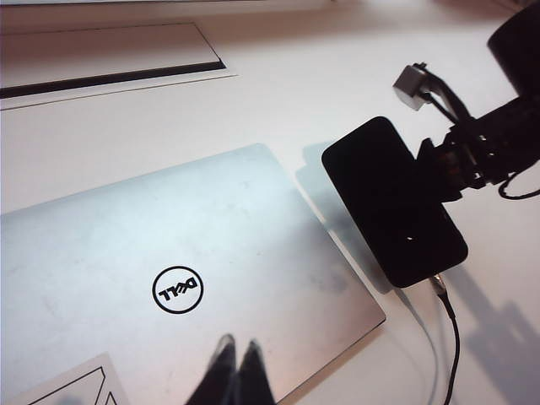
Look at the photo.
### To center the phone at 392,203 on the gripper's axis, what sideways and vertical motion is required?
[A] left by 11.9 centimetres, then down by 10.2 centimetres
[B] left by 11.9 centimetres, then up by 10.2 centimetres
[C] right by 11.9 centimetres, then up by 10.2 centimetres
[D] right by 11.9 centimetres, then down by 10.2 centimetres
D

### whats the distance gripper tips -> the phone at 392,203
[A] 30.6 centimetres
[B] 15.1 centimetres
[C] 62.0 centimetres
A

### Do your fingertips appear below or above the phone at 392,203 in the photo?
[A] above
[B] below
B

